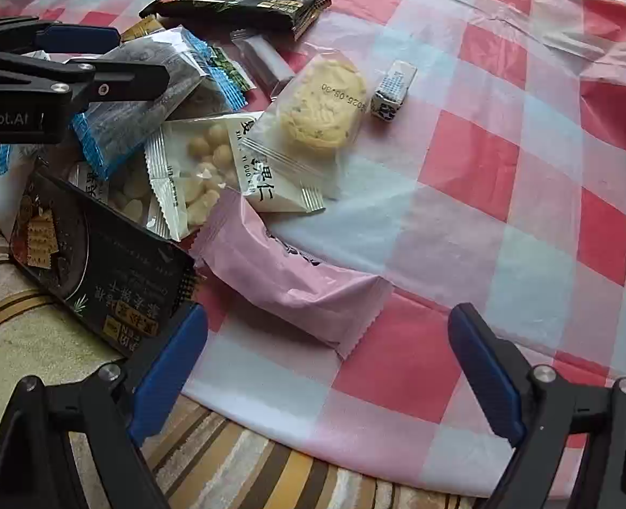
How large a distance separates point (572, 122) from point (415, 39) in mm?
135

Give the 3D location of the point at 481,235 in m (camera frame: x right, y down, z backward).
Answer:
(0.087, -0.008, -0.156)

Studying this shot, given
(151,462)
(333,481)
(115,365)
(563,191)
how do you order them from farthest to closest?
1. (563,191)
2. (333,481)
3. (151,462)
4. (115,365)

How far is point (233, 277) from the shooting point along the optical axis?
0.13 m

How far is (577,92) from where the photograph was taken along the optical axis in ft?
0.59

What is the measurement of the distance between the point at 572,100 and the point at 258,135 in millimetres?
240

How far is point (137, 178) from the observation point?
152 millimetres

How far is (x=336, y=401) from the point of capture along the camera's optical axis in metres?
0.14

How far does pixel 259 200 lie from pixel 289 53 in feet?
0.36

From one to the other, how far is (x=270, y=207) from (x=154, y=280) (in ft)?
0.20

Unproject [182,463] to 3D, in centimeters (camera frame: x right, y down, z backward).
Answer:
(-5.0, 8.1, -10.0)

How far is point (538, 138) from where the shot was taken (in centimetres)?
17.0

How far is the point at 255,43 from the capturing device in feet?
0.56

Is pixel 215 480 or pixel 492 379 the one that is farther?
pixel 215 480

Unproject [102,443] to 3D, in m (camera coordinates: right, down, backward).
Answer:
(-0.044, 0.041, -0.050)

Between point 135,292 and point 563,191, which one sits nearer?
point 135,292

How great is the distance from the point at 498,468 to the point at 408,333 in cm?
9.6

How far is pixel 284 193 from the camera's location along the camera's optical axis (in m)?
0.15

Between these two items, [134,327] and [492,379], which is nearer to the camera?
[492,379]

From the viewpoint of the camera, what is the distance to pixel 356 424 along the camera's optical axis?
0.14 metres

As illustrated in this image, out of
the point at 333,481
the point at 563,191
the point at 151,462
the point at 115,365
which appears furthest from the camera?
the point at 563,191

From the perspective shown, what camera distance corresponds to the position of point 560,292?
0.15 meters

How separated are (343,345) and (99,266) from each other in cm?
11.3
